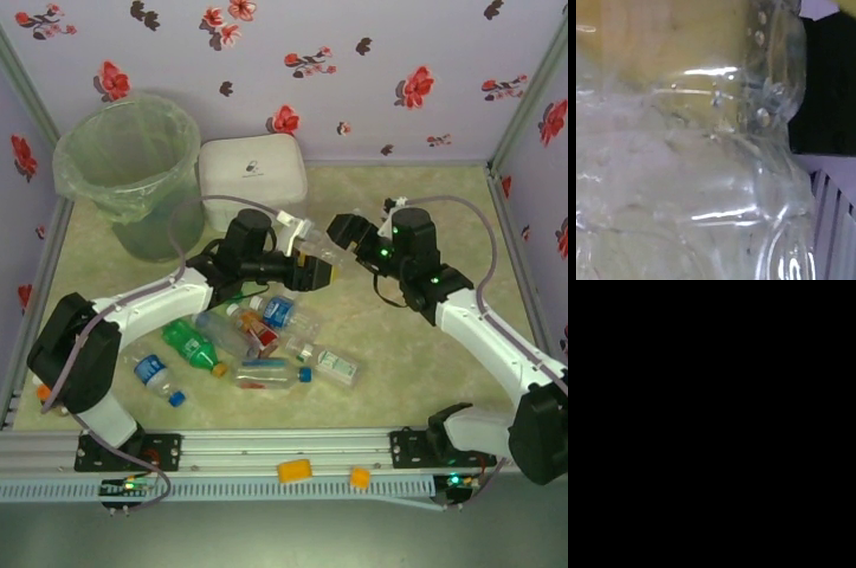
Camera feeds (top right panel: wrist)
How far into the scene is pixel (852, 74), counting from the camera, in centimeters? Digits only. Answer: 12.8
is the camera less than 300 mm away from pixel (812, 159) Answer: No.
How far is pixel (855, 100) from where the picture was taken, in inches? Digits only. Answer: 5.0
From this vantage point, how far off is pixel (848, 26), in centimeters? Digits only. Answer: 12.9
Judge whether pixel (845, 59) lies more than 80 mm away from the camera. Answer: Yes.
